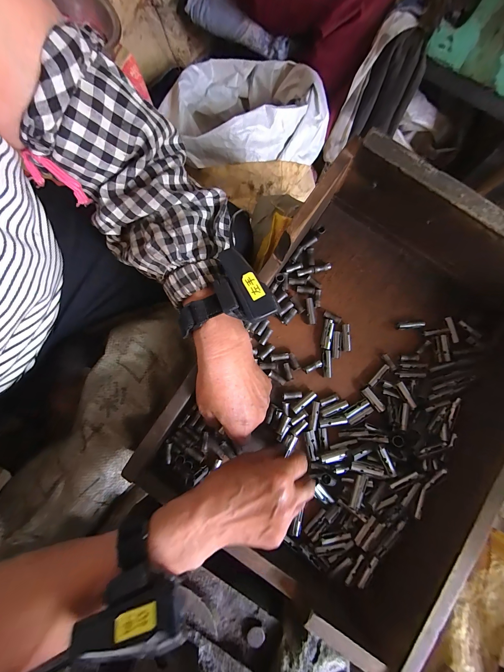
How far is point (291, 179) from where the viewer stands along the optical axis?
0.58m

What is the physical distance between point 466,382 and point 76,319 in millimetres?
540

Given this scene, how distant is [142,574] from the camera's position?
0.18 m

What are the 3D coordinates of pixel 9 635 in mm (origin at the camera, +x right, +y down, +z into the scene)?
(-168, 207, 178)

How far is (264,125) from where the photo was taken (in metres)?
0.51

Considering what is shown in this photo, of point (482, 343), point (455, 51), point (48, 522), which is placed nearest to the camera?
point (48, 522)

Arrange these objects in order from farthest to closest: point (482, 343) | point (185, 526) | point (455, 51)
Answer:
1. point (455, 51)
2. point (482, 343)
3. point (185, 526)

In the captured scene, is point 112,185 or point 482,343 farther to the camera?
point 482,343

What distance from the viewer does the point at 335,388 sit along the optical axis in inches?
13.66

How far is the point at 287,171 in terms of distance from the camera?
0.56 m

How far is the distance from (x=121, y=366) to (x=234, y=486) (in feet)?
0.71

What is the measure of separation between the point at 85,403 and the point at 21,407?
290 mm

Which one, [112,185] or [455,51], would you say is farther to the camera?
[455,51]

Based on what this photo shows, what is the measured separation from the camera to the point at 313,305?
14.00 inches

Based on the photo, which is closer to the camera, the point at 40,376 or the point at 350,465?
the point at 350,465

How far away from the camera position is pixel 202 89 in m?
0.63

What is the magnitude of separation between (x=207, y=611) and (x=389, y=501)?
233 mm

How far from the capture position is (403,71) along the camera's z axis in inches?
20.84

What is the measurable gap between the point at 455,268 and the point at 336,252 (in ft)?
0.51

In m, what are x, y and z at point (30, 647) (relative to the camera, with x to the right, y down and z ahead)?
(-0.153, 0.215, 0.178)

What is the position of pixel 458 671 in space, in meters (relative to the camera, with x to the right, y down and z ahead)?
(0.264, 0.429, 0.328)

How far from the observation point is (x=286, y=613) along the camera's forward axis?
28.8cm

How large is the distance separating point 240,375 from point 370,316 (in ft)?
0.71
